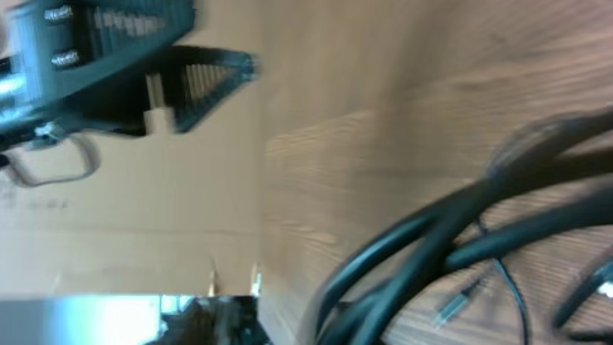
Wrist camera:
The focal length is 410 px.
For the log: distance between the spot at pixel x=549, y=90 and the spot at pixel x=303, y=155 in inches?
Answer: About 18.0 inches
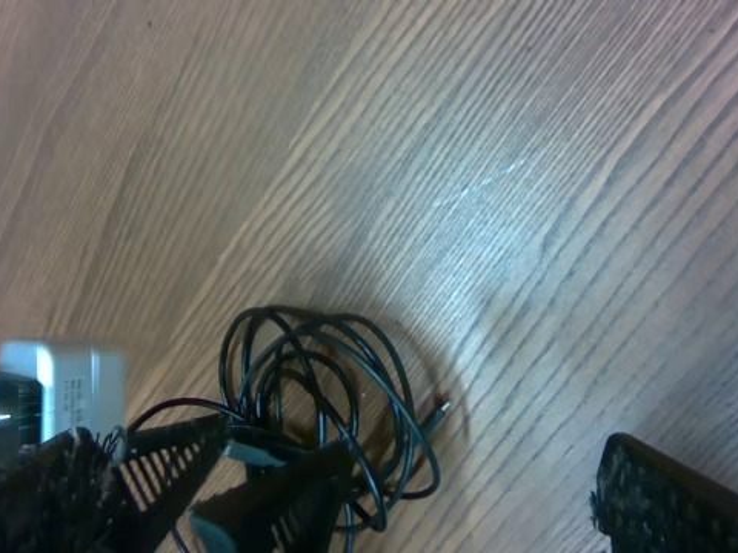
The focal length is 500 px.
For the log: distance between the spot at pixel x=231, y=361 and the spot at pixel x=378, y=332 in inches?
Answer: About 4.6 inches
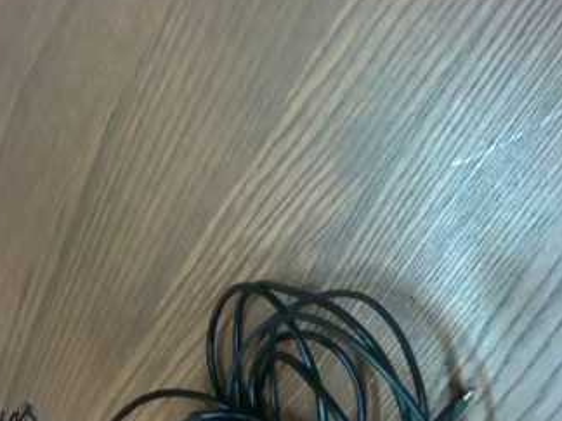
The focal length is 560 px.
For the log: distance between the spot at pixel x=413, y=253 and the spot at pixel x=231, y=0 in inches?
Answer: About 7.7 inches
